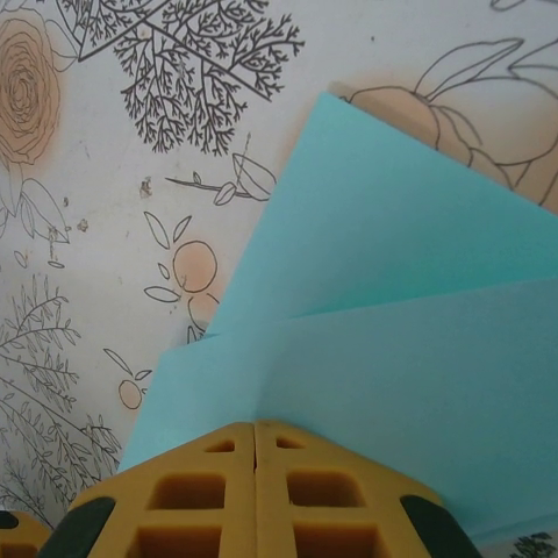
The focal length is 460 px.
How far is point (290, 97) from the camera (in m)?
0.079
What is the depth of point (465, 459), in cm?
6.7
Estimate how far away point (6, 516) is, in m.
0.132
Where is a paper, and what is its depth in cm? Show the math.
Location: (373, 220)
Edges: (388, 125), (417, 296)
Size in the image = √((417 - 388)² + (296 - 125)²) = 173 px
True size ≈ 2.7 cm
Depth = focal length · true size / size in the image = 460 · 2.7 / 173 = 7.2 cm
